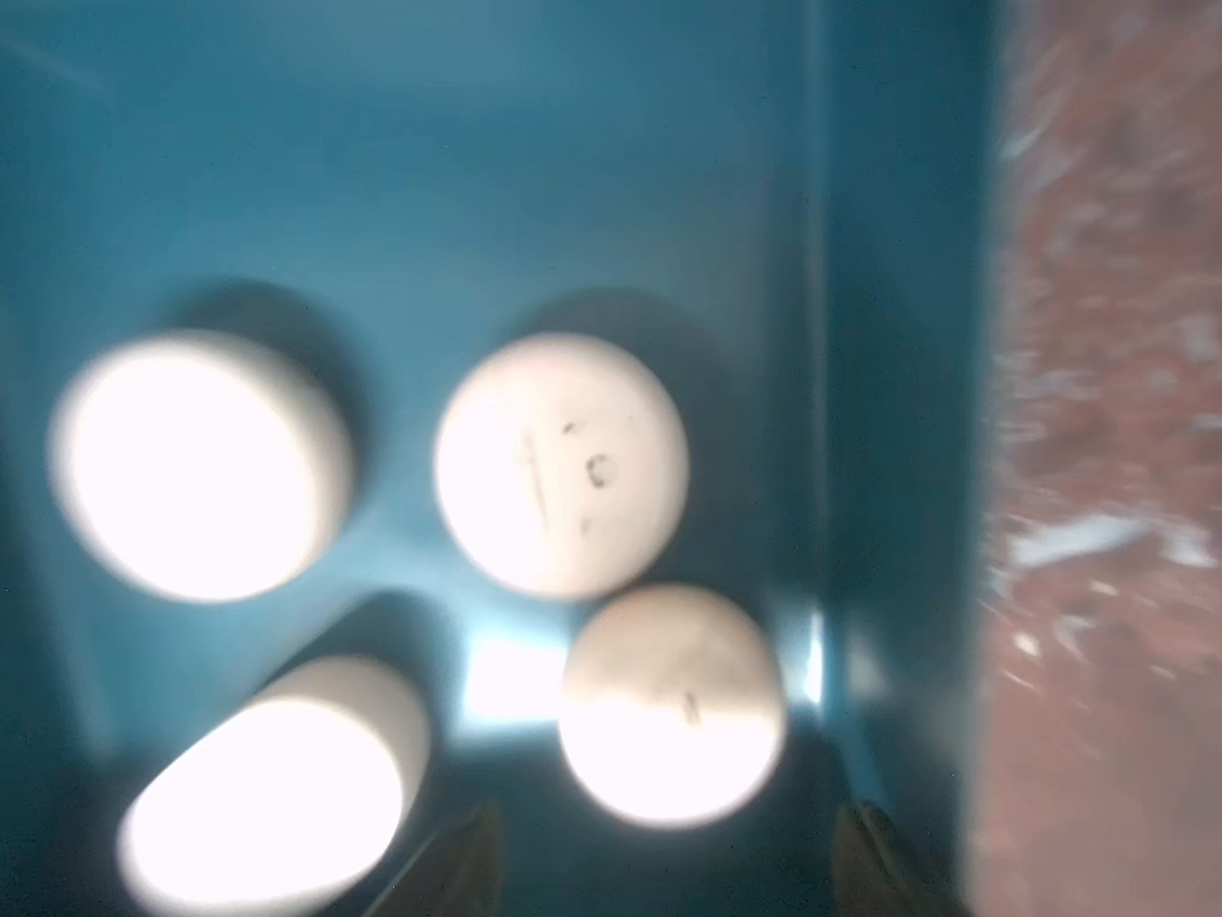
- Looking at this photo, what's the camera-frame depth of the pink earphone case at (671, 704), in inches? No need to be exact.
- around 5 inches
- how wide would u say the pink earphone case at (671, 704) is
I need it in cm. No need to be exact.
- around 5 centimeters
